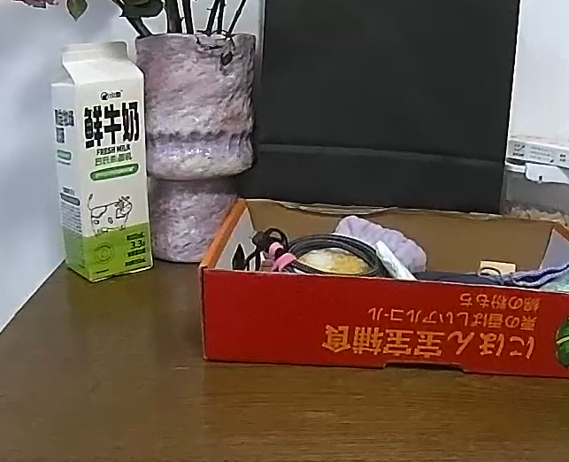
- the depth at the milk carton at (101, 162)? Measure in cm. Return JSON.
- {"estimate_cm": 61.9}
- From where this photo was taken, how far away is the red cardboard box at (419, 334)? Measure in cm. Return JSON.
- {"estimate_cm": 45.5}
- what depth is the surface at (82, 125) at
Measure in cm. Return JSON.
- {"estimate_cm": 59.9}
- How far is the black paper bag at (388, 85) away from the surface at (329, 172)? Measure in cm. Return JSON.
- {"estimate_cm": 10.7}
- What's the camera's distance to the surface at (105, 33)? Measure in cm. Return JSON.
- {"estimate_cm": 74.3}
- Is the surface at (105, 143) nearer the camera than the surface at (13, 406), or is it the reverse? Return JSON.
- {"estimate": "surface at (13, 406)"}
- Give the depth of the surface at (229, 61) relative to the camera. Measure in cm. Return JSON.
- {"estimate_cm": 63.8}
